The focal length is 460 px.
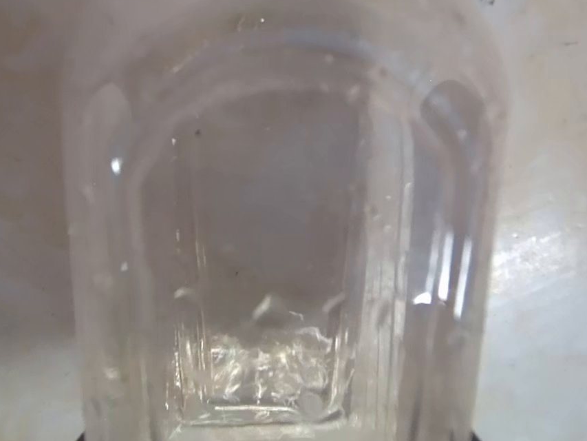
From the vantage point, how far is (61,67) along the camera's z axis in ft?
0.318

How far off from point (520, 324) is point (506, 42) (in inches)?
2.73

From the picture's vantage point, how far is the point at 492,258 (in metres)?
0.124

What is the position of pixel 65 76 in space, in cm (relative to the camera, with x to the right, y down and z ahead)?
(-5.1, -3.0, 9.8)

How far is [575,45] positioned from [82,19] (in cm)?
11.4

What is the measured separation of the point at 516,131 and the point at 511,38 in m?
0.021

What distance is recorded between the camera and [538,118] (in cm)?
11.4

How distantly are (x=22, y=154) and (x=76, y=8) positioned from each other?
3.4 cm

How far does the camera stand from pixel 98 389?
120 millimetres

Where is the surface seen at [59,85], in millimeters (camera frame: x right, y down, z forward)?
(-52, -28, 98)

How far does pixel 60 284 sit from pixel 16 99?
43 millimetres

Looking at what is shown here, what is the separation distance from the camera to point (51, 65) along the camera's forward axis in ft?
0.317

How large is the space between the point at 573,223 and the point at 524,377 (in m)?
0.042

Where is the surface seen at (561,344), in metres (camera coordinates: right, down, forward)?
(0.072, 0.031, 0.134)

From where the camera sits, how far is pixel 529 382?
5.39 inches

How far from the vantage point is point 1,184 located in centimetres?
10.3

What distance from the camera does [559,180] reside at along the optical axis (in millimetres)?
119

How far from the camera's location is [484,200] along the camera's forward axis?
0.119 meters
